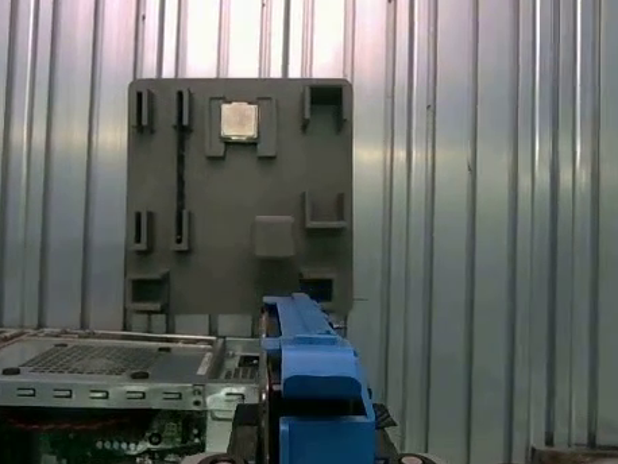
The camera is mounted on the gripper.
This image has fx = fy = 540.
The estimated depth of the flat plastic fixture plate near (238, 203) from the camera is 48.9 cm.
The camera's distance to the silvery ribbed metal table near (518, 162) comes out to 51.8 cm.
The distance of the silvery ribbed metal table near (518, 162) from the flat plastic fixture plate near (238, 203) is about 26.8 cm.
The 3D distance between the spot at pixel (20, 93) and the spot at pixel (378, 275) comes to 37.8 cm.
